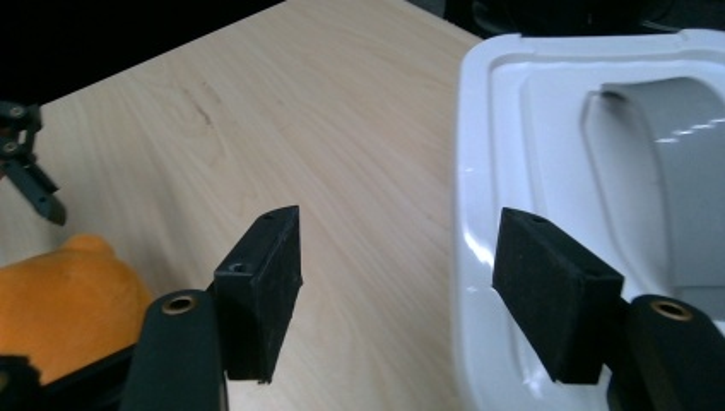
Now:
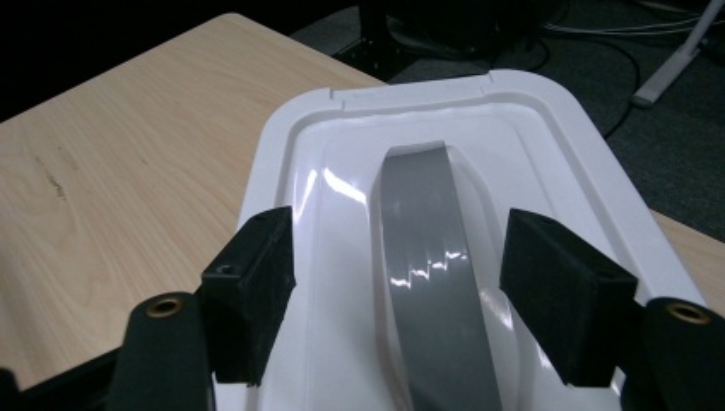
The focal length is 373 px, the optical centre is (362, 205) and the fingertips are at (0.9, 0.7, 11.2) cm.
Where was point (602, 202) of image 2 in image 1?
out of view
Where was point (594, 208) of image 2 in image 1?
out of view
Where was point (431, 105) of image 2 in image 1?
[623, 57]
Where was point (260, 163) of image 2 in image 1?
[468, 89]
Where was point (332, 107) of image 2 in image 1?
[525, 50]
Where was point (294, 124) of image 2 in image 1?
[491, 61]
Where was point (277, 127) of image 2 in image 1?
[476, 62]
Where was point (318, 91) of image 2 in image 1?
[508, 36]
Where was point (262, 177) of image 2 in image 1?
[472, 101]
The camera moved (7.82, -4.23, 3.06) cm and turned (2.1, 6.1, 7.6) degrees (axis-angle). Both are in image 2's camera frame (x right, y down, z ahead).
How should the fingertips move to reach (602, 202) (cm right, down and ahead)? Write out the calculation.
Same point in image 1: out of view, so can't triangulate
Estimated depth ≈ 16.9 cm
Right of the camera = (x - centre x) * depth / focal length = (602 - 362) * 16.9 / 373 = 10.9 cm
Down from the camera = (y - centre y) * depth / focal length = (202 - 205) * 16.9 / 373 = -0.1 cm
From the fingertips = (right, down, depth) - fingertips = (10.9, -0.1, 16.9) - (0.9, 0.7, 11.2) = (10.0, -0.8, 5.7) cm
Between the fingers? no
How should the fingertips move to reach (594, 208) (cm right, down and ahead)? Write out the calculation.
Same point in image 1: out of view, so can't triangulate
Estimated depth ≈ 17.5 cm
Right of the camera = (x - centre x) * depth / focal length = (594 - 362) * 17.5 / 373 = 10.9 cm
Down from the camera = (y - centre y) * depth / focal length = (208 - 205) * 17.5 / 373 = 0.1 cm
From the fingertips = (right, down, depth) - fingertips = (10.9, 0.1, 17.5) - (0.9, 0.7, 11.2) = (10.0, -0.6, 6.3) cm
Between the fingers? no
